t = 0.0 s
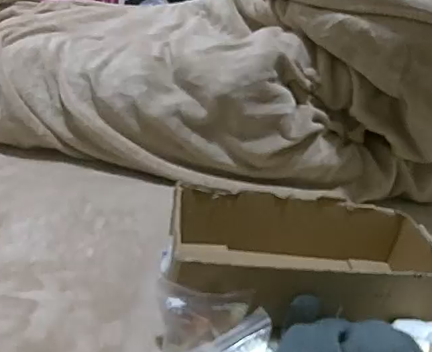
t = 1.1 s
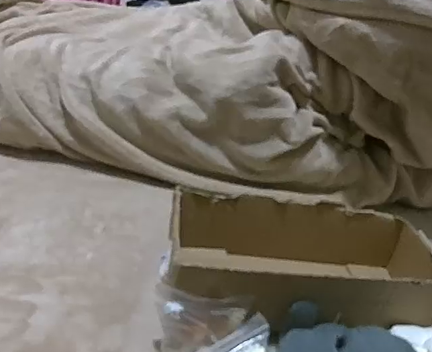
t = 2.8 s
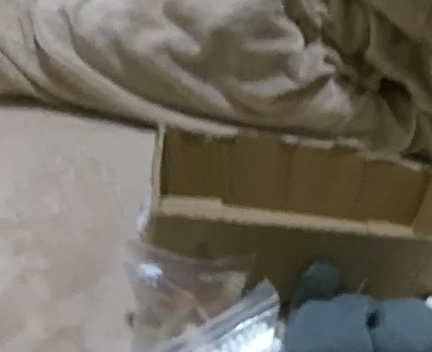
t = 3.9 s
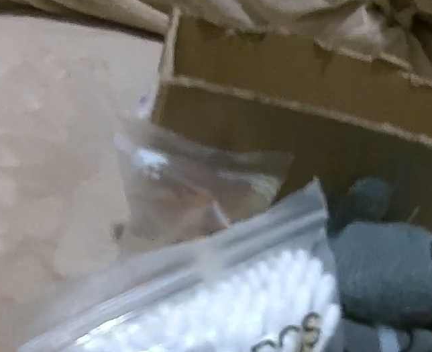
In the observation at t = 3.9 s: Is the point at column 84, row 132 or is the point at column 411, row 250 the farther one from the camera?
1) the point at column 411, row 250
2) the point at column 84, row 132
2)
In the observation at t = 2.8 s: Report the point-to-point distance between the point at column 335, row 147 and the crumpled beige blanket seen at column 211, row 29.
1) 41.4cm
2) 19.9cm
2)
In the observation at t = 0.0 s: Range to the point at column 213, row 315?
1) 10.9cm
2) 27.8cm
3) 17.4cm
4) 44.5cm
2)
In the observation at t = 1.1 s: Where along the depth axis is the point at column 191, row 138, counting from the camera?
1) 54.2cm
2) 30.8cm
1)
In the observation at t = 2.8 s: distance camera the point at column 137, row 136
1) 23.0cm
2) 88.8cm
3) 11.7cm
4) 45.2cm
4)
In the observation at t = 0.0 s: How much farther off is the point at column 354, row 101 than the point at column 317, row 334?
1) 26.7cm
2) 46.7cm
1)
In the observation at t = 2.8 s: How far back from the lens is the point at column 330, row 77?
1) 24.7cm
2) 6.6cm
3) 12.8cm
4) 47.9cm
4)
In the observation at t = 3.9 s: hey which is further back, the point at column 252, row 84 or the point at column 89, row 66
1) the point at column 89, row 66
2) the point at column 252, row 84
1)
